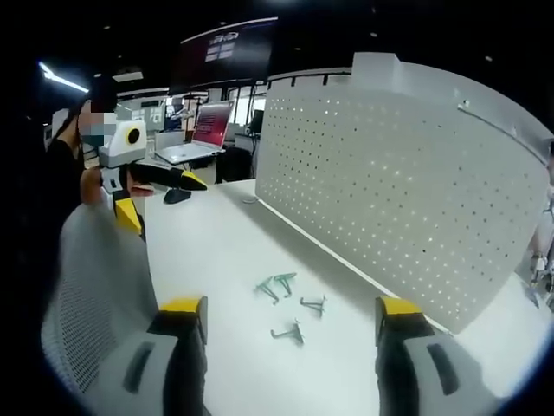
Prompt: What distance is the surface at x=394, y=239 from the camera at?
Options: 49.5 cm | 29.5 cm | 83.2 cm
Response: 29.5 cm

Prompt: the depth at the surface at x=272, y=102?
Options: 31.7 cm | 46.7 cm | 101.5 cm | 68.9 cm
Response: 46.7 cm

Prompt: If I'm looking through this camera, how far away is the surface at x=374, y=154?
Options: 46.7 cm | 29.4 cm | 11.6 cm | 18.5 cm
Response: 29.4 cm

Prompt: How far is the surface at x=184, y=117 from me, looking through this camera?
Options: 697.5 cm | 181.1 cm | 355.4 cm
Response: 355.4 cm

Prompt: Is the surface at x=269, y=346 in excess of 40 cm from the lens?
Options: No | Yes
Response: No

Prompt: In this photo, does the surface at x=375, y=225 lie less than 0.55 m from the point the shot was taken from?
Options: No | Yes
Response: Yes

